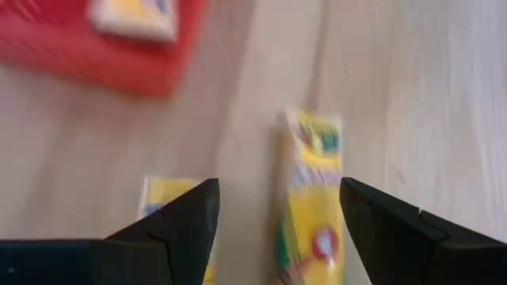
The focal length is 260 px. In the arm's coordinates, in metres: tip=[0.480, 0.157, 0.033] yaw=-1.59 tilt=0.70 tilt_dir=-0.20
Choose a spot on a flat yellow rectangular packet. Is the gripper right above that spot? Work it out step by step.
Flat yellow rectangular packet: pixel (313, 199)
Going straight down, the gripper lands at: (267, 196)
Gap right in the picture ≈ 0.016 m
Gap up in the picture ≈ -0.004 m
Picture right, in the arm's axes = (cos(yaw), sin(yaw)) = (cos(-1.59), sin(-1.59)) = (-0.019, -1.000)
Picture up, in the arm's axes = (-sin(yaw), cos(yaw)) = (1.000, -0.019)
Move = gap right × picture right + gap up × picture up = 0.016 × (-0.019, -1.000) + (-0.004) × (1.000, -0.019) = (-0.004, -0.016) m
Target = tip + move = (0.480, 0.157) + (-0.004, -0.016) = (0.476, 0.141) m
Length of the move = √((-0.004)² + (-0.016)²) = 0.016 m
Lined up (within 0.02 m)? 0.016 < 0.02, so yes
